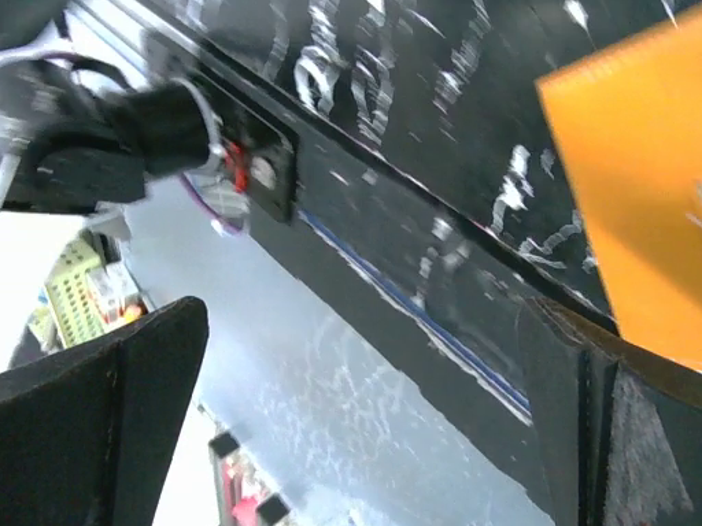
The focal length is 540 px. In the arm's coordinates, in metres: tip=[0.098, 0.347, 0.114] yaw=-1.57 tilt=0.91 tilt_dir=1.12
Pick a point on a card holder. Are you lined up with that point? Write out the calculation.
Card holder: at (688, 128)
Going straight down, the gripper lands at: (560, 204)
Gap right in the picture: about 0.045 m
Gap up in the picture: about 0.046 m
Picture right, in the arm's axes = (cos(yaw), sin(yaw)) = (cos(-1.57), sin(-1.57)) = (0.001, -1.000)
Picture up, in the arm's axes = (-sin(yaw), cos(yaw)) = (1.000, 0.001)
Move = gap right * picture right + gap up * picture up = 0.045 * (0.001, -1.000) + 0.046 * (1.000, 0.001) = (0.046, -0.045) m
New position = tip + move = (0.098, 0.347) + (0.046, -0.045) = (0.144, 0.302) m
Distance to move = sqrt(0.046^2 + (-0.045)^2) = 0.064 m
Lined up (within 0.02 m)? 0.064 >= 0.02, so no
